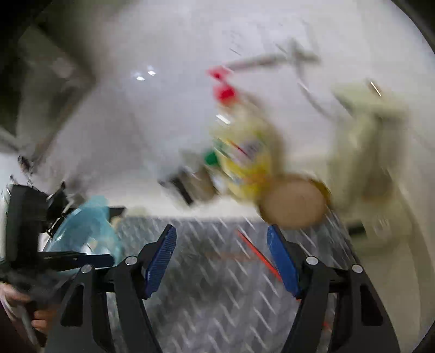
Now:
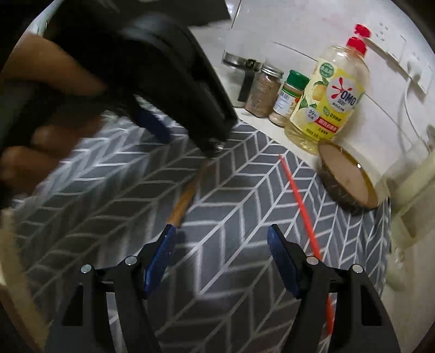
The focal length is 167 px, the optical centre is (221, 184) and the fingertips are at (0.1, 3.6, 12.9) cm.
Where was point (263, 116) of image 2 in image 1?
[213, 195]
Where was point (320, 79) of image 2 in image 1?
[222, 154]
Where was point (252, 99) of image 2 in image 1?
[195, 196]
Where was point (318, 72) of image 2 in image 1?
[217, 150]
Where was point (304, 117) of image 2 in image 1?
[234, 184]
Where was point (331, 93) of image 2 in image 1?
[236, 158]
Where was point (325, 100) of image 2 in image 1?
[237, 166]
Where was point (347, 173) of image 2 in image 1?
[298, 192]
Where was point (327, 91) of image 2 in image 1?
[232, 159]
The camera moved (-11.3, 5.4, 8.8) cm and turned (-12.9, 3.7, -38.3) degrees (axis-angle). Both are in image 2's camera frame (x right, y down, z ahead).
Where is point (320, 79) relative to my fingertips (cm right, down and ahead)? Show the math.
Match in image 1: (222, 154)
Lens distortion: too large to triangulate
Depth by eye ≈ 18.4 cm
Right of the camera ≈ 15.1 cm
Down from the camera ≈ -16.1 cm
Offset = (right, down, depth) - fingertips = (15.1, -16.1, 18.4) - (0.1, 3.6, 12.9) = (15.0, -19.7, 5.5) cm
Would the fingertips close on that exact spot? no
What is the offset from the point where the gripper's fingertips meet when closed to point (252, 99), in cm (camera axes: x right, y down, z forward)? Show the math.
Match in image 1: (195, 196)
Lens distortion: large, but it mostly cancels out here
Corrected for the turn = (195, 196) rotated by (12.9, -3.7, 38.3) degrees = (194, 138)
Disparity in x = 194 - 252 = -58 px
Pixels from centre = 194 - 221 = -27 px
Depth = (focal length × move right - pixels from centre × move ahead) / disparity = (167 × (-11.3) - (-27) × 8.8) / (-58) = (-1887.1 - (-237.6)) / (-58) = -1649.5 / (-58) = 28.4 cm
Right of the camera ≈ 5.8 cm
Down from the camera ≈ -16.2 cm
Offset = (right, down, depth) - fingertips = (5.8, -16.2, 28.4) - (0.1, 3.6, 12.9) = (5.7, -19.8, 15.5) cm
Would the fingertips close on that exact spot? no
